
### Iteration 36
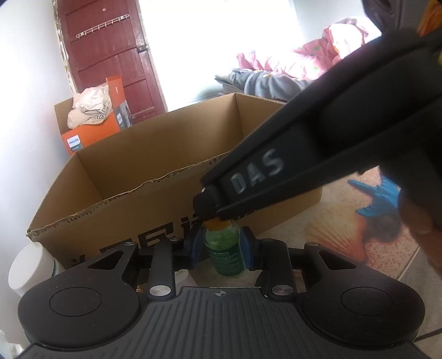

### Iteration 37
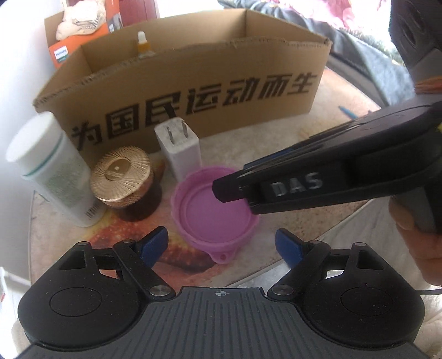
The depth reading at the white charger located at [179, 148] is 16 cm.
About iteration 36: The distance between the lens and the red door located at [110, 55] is 141 cm.
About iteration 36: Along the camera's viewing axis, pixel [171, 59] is 165 cm out.
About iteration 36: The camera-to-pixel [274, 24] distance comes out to 173 cm.
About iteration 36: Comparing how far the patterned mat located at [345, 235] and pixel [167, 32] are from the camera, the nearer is the patterned mat located at [345, 235].
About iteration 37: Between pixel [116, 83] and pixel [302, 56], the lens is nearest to pixel [116, 83].
